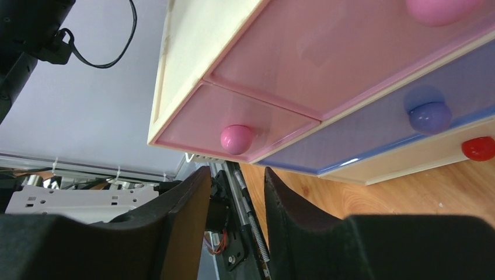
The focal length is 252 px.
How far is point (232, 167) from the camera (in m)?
0.553
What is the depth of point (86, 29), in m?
0.496
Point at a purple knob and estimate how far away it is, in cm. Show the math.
Location: (429, 116)
Edge pixels: (425, 103), (436, 134)
Size in pixels = √((436 - 425)² + (134 - 103)²) = 33 px
Real size ≈ 1.8 cm
Distance from the camera = focal length · real size / size in pixels = 252 · 1.8 / 33 = 13.7 cm
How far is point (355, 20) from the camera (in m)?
0.090
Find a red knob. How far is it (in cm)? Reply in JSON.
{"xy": [479, 149], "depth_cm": 17.6}
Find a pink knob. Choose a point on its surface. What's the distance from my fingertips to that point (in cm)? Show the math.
Where the fingertips would meet: pixel (235, 171), depth ≈ 14.9 cm
Pink knob: pixel (237, 139), depth ≈ 14.5 cm
Forward = object depth - fingertip depth = 14.5 - 14.9 = -0.4 cm
Right of the fingertips ≈ 0.2 cm
Down from the fingertips ≈ -1.9 cm
Distance = √(forward² + right² + down²) = √((-0.4)² + 0.2² + (-1.9)²) = 2.0 cm
